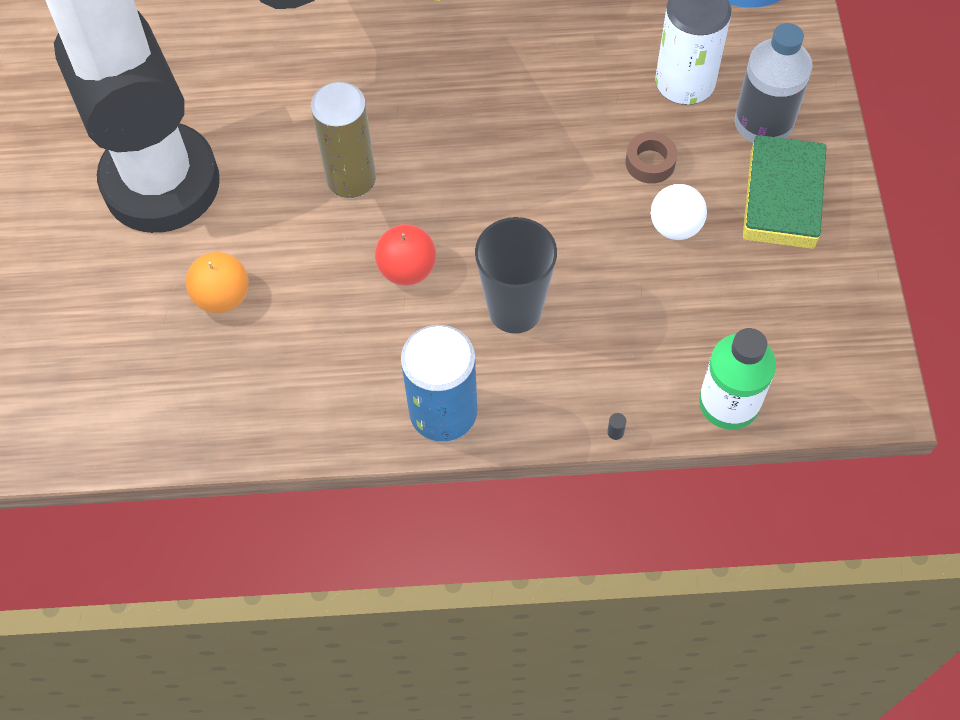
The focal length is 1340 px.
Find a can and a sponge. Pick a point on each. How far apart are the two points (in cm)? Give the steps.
Can: at (692, 49), depth ≈ 137.1 cm
Sponge: at (785, 192), depth ≈ 136.9 cm
Gap in the image plane ≈ 17.5 cm
Depth gap = 137.1 - 136.9 = 0.2 cm
Distance = √(gap in the image plane² + depth gap²) = √(17.5² + 0.2²) = 17.5 cm
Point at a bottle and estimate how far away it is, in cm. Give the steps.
Pixel: (774, 85)
Edge pixels: (745, 76), (804, 91)
Apparent span = √((804 - 745)² + (91 - 76)²) = 61 px
True span ≈ 6.1 cm
Depth = focal length · true span / apparent span = 1340 · 6.1 / 61 = 134.0 cm
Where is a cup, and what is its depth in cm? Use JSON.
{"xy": [515, 264], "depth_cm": 132.0}
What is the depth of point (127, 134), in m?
1.253
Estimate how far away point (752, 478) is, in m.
1.968
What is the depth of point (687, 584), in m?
1.058
